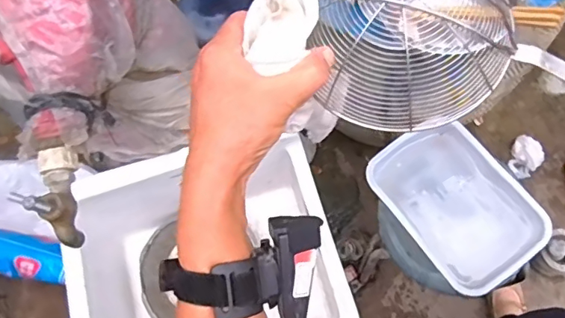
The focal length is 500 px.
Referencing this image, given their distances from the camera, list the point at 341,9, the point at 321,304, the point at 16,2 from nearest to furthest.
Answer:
the point at 341,9 < the point at 16,2 < the point at 321,304

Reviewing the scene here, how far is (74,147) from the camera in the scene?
58.4 cm

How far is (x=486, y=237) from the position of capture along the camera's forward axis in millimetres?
860

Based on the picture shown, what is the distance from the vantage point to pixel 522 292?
118.9 cm

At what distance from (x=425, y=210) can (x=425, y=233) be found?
1.88 inches

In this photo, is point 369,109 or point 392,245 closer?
point 369,109

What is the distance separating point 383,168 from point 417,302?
0.541 meters

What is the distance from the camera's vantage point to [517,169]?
133.0 centimetres

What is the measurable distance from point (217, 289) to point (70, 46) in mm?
385

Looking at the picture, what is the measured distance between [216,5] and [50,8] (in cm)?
63.5

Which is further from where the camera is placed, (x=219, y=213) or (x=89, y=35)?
(x=89, y=35)

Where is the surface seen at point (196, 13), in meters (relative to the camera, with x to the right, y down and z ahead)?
(-0.198, -0.342, 1.164)

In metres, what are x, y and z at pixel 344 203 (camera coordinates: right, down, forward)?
(0.174, 0.124, 1.381)

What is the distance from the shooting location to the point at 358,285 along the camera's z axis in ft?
4.276

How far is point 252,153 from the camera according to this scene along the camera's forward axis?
0.324m

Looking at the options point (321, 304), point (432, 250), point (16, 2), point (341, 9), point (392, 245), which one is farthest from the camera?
point (321, 304)

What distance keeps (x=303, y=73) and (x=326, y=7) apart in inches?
2.29

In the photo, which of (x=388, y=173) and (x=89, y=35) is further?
(x=388, y=173)

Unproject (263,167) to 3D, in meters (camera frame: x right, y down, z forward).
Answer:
(-0.042, 0.018, 1.158)

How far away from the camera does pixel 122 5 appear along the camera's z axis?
2.028 ft

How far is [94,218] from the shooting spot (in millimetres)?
963

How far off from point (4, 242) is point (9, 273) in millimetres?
78

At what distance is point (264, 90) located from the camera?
32.6 centimetres
